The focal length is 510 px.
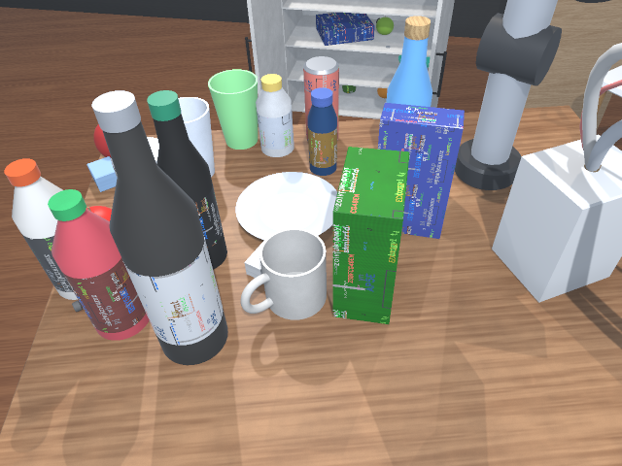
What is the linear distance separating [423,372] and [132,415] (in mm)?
303

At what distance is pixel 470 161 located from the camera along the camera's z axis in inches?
28.78

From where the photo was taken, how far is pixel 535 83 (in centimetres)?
61.9

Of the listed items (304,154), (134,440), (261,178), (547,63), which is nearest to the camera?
(134,440)

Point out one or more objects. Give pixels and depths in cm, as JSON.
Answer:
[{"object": "mug", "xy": [291, 288], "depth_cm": 54.8}, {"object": "bottle", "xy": [94, 268], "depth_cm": 49.3}, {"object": "block", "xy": [103, 174], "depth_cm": 75.0}, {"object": "box", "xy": [427, 160], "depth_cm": 59.0}]

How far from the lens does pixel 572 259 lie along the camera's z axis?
0.551 metres

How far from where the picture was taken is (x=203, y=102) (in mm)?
726

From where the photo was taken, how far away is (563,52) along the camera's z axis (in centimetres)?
177.3

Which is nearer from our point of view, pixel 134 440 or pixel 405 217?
pixel 134 440

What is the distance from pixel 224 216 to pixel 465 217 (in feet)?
1.099

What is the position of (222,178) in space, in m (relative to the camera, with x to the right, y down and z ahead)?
(-0.137, -0.084, 0.778)

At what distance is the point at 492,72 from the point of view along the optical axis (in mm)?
643

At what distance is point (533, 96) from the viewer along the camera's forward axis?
188.9 cm

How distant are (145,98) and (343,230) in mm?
2249

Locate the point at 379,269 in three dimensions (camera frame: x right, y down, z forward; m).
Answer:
(0.070, 0.037, 0.515)

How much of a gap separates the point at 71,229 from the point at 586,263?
544 millimetres

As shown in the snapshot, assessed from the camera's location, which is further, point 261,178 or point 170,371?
point 261,178

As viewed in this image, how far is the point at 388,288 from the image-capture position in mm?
534
